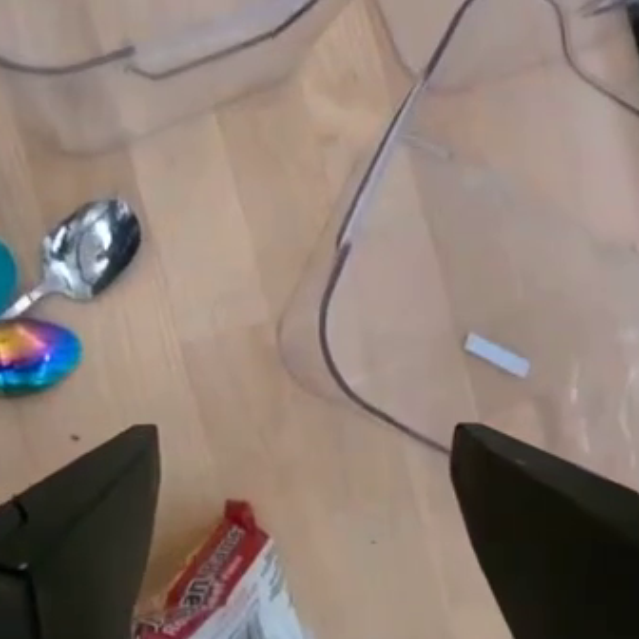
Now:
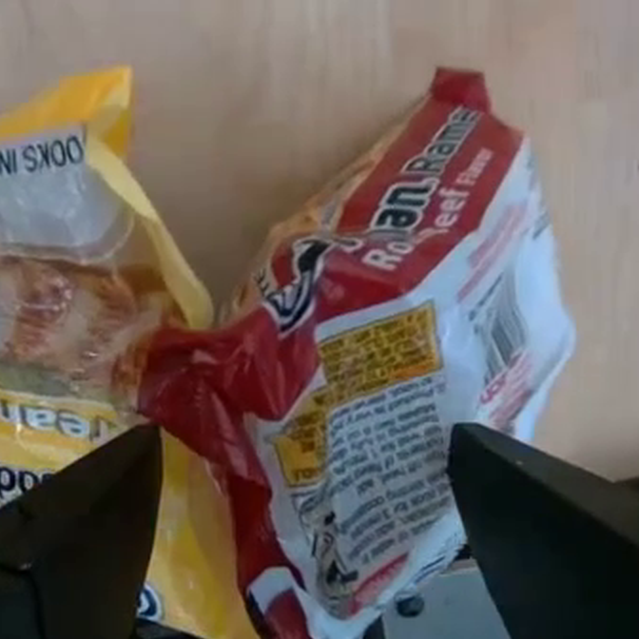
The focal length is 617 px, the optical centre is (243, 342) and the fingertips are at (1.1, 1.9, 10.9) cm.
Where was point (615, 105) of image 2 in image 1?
[348, 512]
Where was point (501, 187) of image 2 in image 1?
[242, 578]
